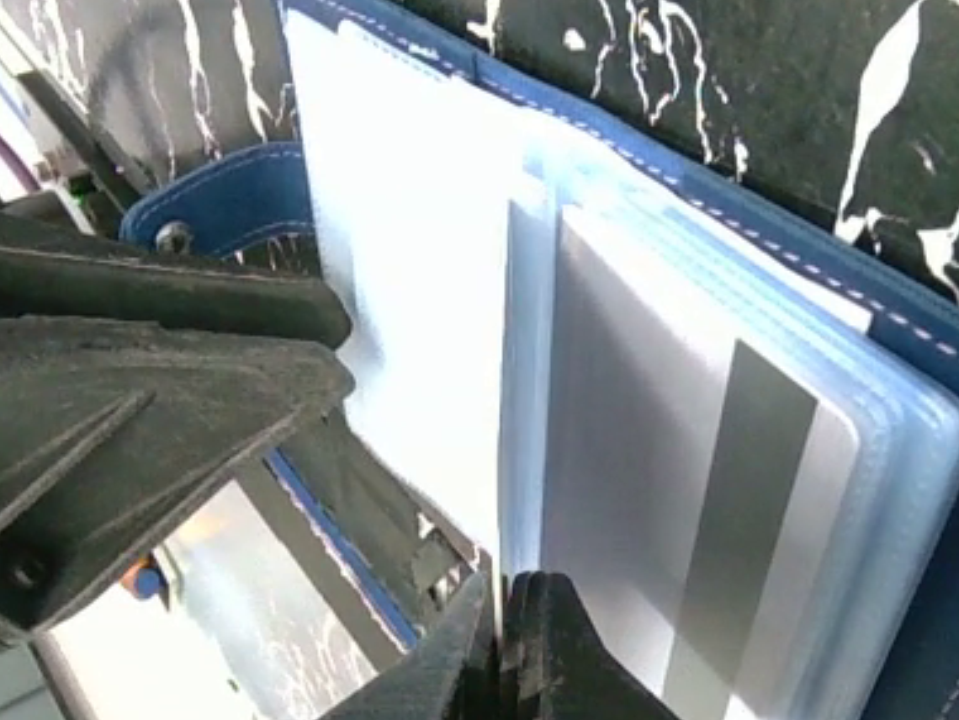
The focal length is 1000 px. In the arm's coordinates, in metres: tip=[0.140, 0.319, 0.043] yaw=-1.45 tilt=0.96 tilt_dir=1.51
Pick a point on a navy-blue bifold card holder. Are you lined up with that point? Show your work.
Navy-blue bifold card holder: at (823, 498)
Spot straight below the gripper: (602, 540)
Error right in the image ~ 0.038 m
Error up in the image ~ 0.039 m
Image right, in the arm's axes = (cos(yaw), sin(yaw)) = (cos(-1.45), sin(-1.45)) = (0.121, -0.993)
Image up, in the arm's axes = (-sin(yaw), cos(yaw)) = (0.993, 0.121)
Move = error right * image right + error up * image up = 0.038 * (0.121, -0.993) + 0.039 * (0.993, 0.121) = (0.043, -0.033) m
Goal = tip + move = (0.140, 0.319) + (0.043, -0.033) = (0.183, 0.286) m
Distance to move = sqrt(0.043**2 + (-0.033)**2) = 0.054 m
Lined up (within 0.02 m)? 0.054 >= 0.02, so no
